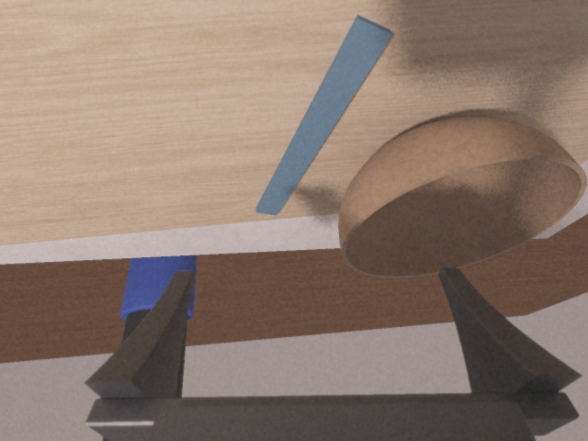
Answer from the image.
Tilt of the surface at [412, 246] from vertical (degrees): 17
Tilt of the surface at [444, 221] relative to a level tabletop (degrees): 55
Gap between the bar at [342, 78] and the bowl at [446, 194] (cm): 3
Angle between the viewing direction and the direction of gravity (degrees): 58
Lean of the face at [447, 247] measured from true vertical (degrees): 10
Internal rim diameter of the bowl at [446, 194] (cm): 13
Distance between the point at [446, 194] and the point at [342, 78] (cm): 14
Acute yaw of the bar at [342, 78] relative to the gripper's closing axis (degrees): 67
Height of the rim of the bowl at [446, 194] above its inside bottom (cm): 6
